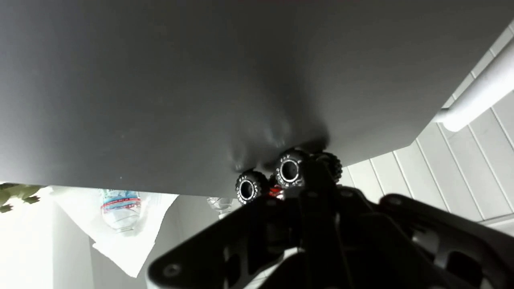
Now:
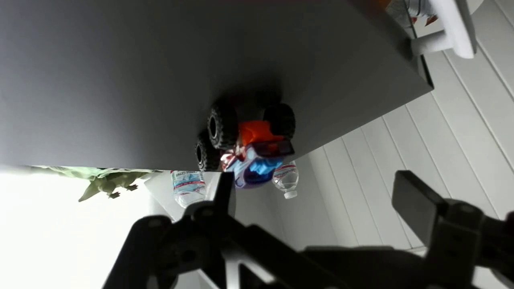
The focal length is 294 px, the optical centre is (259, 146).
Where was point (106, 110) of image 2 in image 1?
[231, 143]
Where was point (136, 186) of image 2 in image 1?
[38, 198]
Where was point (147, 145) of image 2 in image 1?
[209, 173]
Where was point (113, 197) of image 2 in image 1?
[4, 211]
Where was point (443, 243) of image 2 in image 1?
on the gripper
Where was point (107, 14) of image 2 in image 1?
[351, 78]
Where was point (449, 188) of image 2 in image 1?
hidden
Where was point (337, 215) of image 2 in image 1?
hidden
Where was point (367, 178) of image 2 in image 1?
hidden
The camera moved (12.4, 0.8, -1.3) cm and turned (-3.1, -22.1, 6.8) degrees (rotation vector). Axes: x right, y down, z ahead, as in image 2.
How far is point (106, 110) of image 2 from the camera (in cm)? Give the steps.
In image 1: (231, 143)
Lens distortion: small
Without the rotation = (231, 143) rotated by (3.1, 22.1, -6.8) degrees = (346, 123)
Shift in x = 346 - 106 = 240 px
Pixels from centre = 346 - 259 = 87 px
Depth = (focal length · move right - pixels from centre · move ahead) / shift = (294 · 12.4 - 87 · (-1.3)) / 240 = (3645.6 - (-113.1)) / 240 = 3758.7 / 240 = 15.7 cm
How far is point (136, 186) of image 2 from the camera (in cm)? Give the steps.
In image 1: (38, 198)
Lens distortion: small
Without the rotation = (38, 198) rotated by (3.1, 22.1, -6.8) degrees = (187, 189)
Shift in x = 187 - 136 = 51 px
Pixels from centre = 187 - 259 = -72 px
Depth = (focal length · move right - pixels from centre · move ahead) / shift = (294 · 12.4 - (-72) · (-1.3)) / 51 = (3645.6 - 93.6) / 51 = 3552 / 51 = 69.6 cm
